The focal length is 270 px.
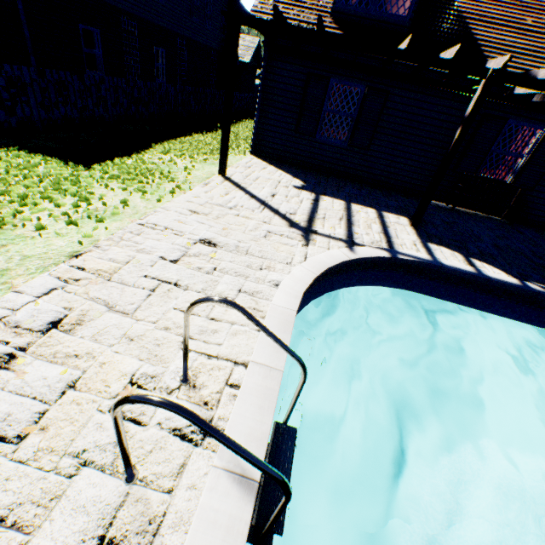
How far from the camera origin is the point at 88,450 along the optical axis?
1.69 metres

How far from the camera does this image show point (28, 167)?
496 cm

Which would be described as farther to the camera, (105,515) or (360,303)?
(360,303)

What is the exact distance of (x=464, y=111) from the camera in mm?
7625

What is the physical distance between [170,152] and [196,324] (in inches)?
247

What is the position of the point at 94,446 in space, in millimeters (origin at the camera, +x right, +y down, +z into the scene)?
(-1115, 1094, 1712)

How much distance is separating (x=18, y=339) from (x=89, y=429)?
1071mm

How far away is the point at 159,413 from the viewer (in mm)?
1946

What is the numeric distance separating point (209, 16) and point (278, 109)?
16911 mm

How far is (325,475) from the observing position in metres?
4.07

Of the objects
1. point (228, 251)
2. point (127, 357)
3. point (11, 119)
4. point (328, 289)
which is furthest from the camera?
point (11, 119)

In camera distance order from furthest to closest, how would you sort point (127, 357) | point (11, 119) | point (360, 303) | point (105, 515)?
1. point (11, 119)
2. point (360, 303)
3. point (127, 357)
4. point (105, 515)

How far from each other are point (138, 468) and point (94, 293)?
1777 mm

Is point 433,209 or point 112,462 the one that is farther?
point 433,209

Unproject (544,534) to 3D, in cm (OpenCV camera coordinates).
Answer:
(399, 384, 399)

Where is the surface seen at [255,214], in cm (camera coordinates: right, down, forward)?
(-33, -112, 521)

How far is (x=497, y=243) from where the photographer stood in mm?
6598

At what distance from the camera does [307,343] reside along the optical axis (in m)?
5.45

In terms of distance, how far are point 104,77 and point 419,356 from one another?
469 inches

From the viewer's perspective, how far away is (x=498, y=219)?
28.4 ft

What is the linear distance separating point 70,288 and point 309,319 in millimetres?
3466

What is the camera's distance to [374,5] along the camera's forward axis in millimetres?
7059

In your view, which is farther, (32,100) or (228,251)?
(32,100)
